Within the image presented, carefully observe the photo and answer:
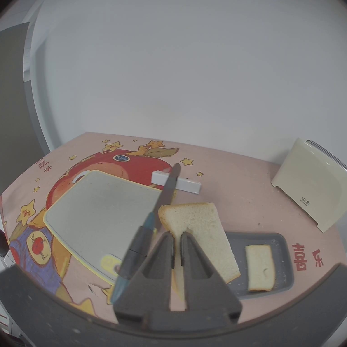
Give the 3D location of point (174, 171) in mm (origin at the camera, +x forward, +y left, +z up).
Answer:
(235, -1, 3)

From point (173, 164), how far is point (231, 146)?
9.68 inches

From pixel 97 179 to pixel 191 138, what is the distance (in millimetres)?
359

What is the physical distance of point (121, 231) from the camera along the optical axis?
18.6cm

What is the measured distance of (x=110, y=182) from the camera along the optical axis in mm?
281

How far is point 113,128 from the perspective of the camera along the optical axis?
0.530 metres

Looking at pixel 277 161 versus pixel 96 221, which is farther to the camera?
pixel 277 161

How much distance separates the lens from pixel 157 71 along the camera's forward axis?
0.331 metres

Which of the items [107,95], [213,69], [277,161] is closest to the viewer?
[213,69]

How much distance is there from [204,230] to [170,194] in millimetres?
135

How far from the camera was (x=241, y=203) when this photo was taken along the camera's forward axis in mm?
242

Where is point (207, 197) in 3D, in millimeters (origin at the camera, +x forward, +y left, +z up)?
(256, -78, -55)

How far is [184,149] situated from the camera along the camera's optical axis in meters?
0.430

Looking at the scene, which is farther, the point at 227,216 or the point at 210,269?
the point at 227,216

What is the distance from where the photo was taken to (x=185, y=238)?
0.076m

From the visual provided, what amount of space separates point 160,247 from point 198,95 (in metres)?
0.431

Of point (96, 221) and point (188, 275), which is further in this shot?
point (96, 221)

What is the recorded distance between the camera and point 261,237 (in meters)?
0.169

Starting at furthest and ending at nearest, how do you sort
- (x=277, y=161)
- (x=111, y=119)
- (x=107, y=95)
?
1. (x=111, y=119)
2. (x=107, y=95)
3. (x=277, y=161)

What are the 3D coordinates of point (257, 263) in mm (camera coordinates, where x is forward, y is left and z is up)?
(132, -131, -143)

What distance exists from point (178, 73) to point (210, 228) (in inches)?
17.59

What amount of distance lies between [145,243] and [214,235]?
81mm

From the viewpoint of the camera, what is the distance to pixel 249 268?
13.2 centimetres
